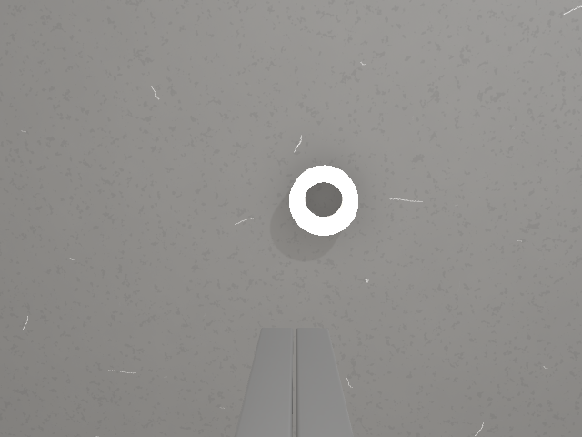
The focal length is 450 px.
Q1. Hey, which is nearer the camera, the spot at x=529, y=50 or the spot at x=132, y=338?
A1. The spot at x=529, y=50, by the look of it.

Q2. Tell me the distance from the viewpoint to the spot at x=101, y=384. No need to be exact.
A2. Roughly 0.43 meters.

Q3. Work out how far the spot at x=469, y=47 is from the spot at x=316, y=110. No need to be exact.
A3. Somewhere around 0.13 meters.

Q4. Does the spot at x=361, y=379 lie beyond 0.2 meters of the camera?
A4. Yes.

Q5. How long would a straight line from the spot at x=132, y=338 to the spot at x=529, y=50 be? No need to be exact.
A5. 0.42 meters or so.

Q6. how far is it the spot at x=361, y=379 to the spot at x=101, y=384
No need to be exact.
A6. 0.25 meters

